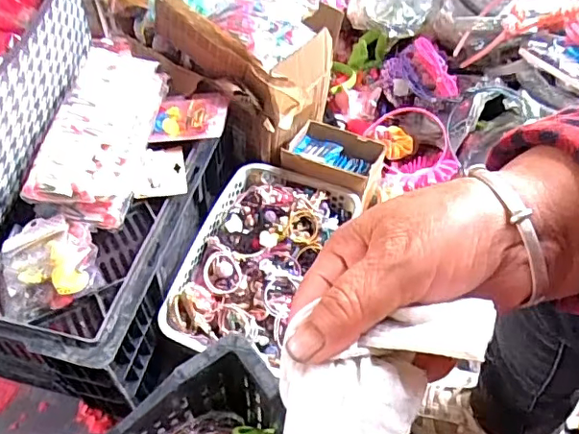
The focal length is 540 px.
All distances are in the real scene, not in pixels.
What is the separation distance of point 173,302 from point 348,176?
29.6cm

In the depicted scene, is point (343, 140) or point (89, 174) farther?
point (343, 140)

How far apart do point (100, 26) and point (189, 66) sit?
0.45m

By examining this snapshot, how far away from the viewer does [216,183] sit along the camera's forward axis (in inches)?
30.74

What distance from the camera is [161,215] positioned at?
2.102 feet

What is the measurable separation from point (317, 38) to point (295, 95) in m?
0.08

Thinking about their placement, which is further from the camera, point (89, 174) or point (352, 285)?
point (89, 174)

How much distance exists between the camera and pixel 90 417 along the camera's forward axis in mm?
681

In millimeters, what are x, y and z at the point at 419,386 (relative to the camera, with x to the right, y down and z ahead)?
(50, 65, 205)

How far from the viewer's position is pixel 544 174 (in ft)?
0.72

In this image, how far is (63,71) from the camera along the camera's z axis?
0.67m

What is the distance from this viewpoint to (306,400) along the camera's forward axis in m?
0.20

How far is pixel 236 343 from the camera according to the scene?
1.610ft

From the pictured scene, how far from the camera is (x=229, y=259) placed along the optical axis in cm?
70.0

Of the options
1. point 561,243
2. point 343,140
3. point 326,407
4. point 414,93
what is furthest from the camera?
point 414,93

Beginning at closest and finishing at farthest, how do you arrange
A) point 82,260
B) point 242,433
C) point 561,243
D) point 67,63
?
1. point 561,243
2. point 242,433
3. point 82,260
4. point 67,63

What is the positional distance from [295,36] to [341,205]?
0.815ft

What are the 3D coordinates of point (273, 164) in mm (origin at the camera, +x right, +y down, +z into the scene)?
(-24, -79, 816)

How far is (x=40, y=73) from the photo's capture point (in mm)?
604

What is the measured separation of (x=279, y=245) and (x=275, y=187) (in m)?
0.11

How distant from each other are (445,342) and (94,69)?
60.8 centimetres

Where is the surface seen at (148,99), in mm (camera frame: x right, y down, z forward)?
(-177, -148, 687)

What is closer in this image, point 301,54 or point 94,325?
point 94,325
